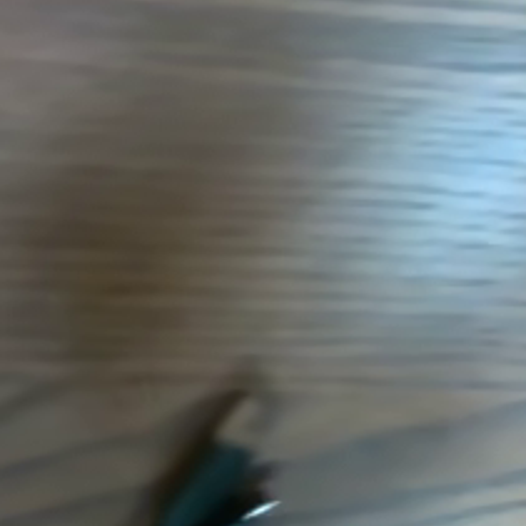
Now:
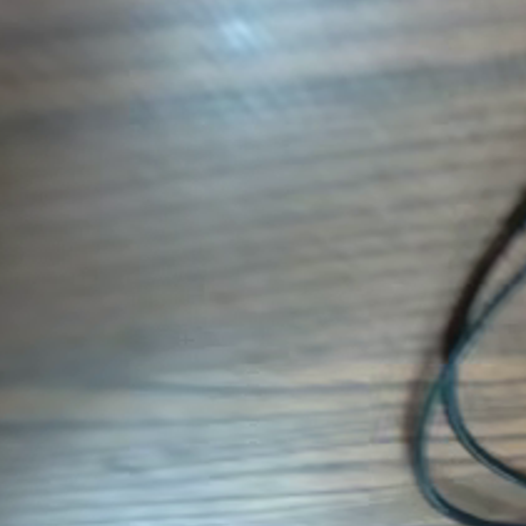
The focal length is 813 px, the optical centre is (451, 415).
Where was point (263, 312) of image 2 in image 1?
out of view
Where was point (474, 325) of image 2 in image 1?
out of view
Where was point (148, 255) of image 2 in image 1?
out of view
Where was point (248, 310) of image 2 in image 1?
out of view
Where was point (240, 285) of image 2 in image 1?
out of view
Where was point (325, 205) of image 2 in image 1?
out of view
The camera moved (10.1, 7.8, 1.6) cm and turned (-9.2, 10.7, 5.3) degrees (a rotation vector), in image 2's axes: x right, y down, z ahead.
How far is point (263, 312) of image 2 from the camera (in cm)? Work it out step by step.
In image 1: out of view, so can't triangulate
Depth ≈ 26.4 cm
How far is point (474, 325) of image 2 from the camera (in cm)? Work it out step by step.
In image 1: out of view, so can't triangulate
Depth ≈ 29.3 cm
